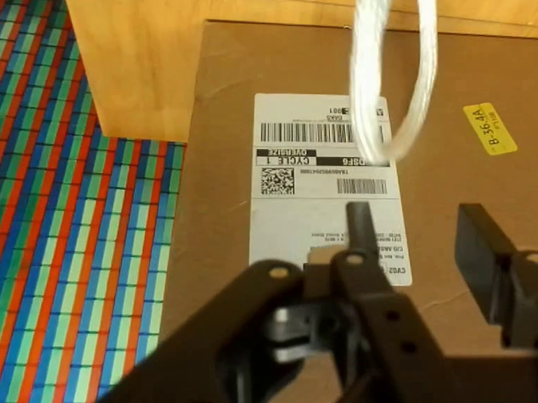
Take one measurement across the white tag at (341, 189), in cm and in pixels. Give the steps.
Actual size ≈ 10.2 cm
Edges: (252, 186), (399, 191)
Size in pixels = sqrt((399 - 252)^2 + (191 - 186)^2) = 147 px
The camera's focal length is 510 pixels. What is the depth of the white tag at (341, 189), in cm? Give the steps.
Distance = focal length * actual size / size in pixels = 510 * 10.2 / 147 = 35.4 cm
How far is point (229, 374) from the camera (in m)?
0.093
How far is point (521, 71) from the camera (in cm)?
44.2
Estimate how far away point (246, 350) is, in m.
0.099
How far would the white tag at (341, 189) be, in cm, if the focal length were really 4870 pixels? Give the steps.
Distance = focal length * actual size / size in pixels = 4870 * 10.2 / 147 = 337.9 cm
